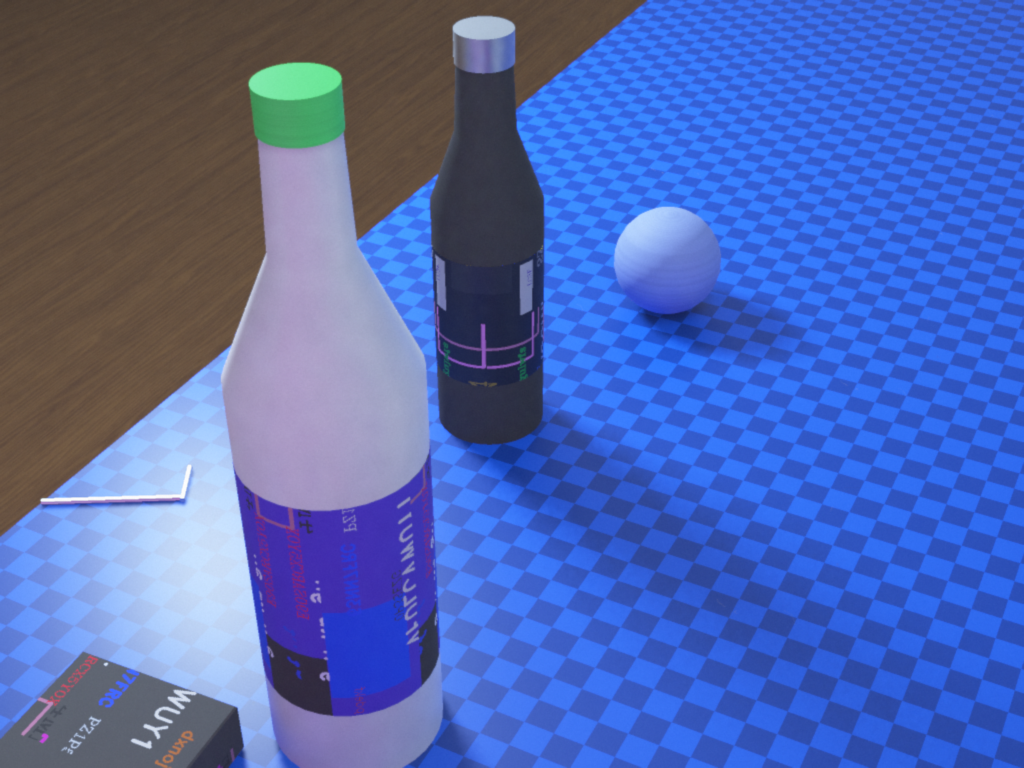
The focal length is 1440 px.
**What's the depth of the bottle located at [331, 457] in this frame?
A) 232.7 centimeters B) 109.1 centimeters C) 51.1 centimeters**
C)

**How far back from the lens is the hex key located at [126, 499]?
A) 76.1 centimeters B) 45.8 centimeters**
A)

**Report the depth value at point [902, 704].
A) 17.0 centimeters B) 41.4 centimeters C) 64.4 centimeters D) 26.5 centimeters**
C)

